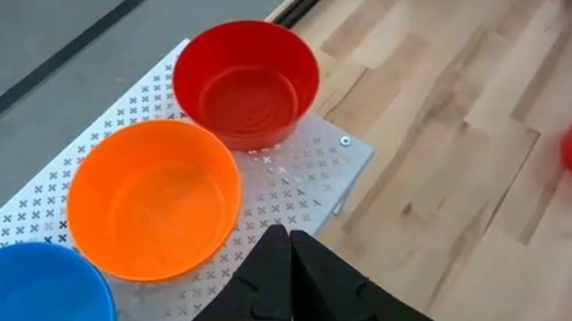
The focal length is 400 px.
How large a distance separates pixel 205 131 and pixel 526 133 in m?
0.439

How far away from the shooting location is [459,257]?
0.453 metres

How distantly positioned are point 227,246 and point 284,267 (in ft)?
0.772

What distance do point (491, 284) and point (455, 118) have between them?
0.701 feet

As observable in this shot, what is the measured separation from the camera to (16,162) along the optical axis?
1.395 metres

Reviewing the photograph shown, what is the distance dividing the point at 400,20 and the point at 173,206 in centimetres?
47.4

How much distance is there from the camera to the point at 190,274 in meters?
0.294

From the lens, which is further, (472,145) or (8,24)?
(8,24)

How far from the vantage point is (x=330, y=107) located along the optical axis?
0.540 m

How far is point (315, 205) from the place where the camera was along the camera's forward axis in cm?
32.6

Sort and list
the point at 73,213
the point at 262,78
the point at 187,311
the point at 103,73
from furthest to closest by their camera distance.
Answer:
the point at 103,73 → the point at 262,78 → the point at 187,311 → the point at 73,213

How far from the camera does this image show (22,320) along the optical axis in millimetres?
261

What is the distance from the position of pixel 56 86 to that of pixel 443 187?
1.590 metres

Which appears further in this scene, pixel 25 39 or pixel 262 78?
pixel 25 39

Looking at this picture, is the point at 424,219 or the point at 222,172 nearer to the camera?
the point at 222,172

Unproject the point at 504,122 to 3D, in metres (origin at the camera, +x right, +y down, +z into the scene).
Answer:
(0.282, -0.049, 0.542)

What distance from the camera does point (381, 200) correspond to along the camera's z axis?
0.481 m

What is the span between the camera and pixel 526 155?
52.0cm

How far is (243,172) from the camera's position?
13.26 inches

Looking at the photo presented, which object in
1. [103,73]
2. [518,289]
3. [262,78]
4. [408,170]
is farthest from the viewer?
[103,73]

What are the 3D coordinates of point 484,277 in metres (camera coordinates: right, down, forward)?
(0.213, 0.126, 0.443)

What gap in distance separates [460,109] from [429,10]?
0.182 meters

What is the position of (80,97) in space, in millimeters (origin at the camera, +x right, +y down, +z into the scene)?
(-821, -252, 1548)
